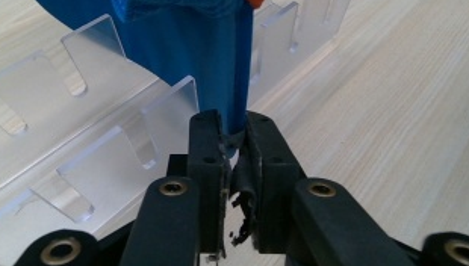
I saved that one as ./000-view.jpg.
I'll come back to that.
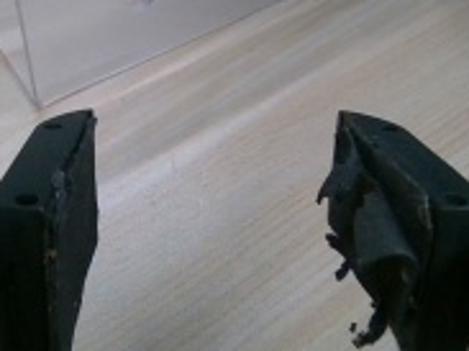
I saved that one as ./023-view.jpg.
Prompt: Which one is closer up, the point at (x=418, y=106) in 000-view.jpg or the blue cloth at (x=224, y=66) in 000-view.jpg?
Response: blue cloth at (x=224, y=66) in 000-view.jpg

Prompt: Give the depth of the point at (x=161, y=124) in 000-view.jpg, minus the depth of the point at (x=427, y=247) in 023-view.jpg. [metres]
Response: 0.065

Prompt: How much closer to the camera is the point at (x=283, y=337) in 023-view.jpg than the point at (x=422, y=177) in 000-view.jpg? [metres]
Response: 0.058

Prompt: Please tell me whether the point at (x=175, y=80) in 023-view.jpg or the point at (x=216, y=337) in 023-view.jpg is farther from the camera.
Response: point at (x=175, y=80) in 023-view.jpg

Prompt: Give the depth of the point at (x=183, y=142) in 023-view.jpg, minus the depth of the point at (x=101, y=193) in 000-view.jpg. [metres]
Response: 0.026

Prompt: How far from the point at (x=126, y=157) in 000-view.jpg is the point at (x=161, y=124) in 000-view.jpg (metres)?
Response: 0.021

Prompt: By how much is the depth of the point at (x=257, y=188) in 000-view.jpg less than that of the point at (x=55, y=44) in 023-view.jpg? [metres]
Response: 0.060

